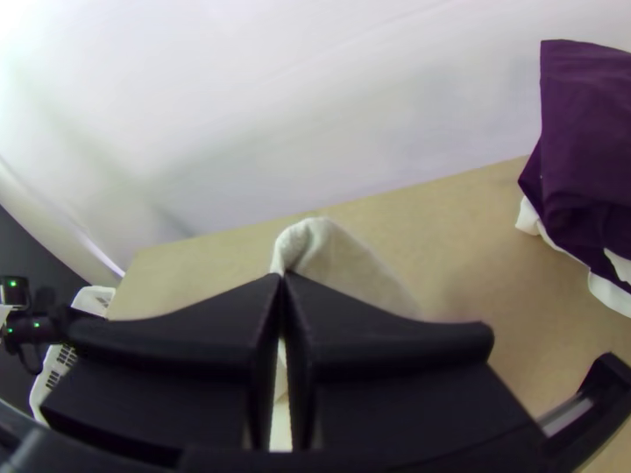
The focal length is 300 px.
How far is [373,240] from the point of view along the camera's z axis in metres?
0.397

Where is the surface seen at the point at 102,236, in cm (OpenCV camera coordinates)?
(-77.2, 2.0, 90.1)

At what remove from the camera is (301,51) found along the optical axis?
1.202ft

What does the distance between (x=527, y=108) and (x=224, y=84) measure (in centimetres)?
49.2

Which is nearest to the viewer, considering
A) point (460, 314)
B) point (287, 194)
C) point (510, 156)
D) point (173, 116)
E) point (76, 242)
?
point (460, 314)

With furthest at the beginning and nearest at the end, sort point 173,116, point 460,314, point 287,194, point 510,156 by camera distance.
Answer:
point 287,194, point 173,116, point 510,156, point 460,314

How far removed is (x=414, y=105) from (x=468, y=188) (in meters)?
0.150

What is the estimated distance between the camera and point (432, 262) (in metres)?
0.330

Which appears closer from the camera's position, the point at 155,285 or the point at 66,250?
the point at 155,285

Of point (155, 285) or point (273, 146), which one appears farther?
point (155, 285)

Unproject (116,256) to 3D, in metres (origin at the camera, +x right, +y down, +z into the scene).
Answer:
(-0.777, 0.100, 1.005)

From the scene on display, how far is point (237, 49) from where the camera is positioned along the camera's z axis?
373 millimetres

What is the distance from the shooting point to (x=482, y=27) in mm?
283

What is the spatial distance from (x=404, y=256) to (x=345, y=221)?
4.64 inches

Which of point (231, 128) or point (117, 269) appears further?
point (117, 269)

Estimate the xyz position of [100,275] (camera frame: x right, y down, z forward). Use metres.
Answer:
(-1.060, 0.230, 1.219)

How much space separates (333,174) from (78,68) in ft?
1.875

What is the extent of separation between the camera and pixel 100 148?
56.9 cm

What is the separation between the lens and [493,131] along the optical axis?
0.402 metres

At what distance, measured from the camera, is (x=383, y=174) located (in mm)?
515

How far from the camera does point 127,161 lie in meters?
0.593

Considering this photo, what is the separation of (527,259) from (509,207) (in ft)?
0.246

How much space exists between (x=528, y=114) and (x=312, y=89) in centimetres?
35.3
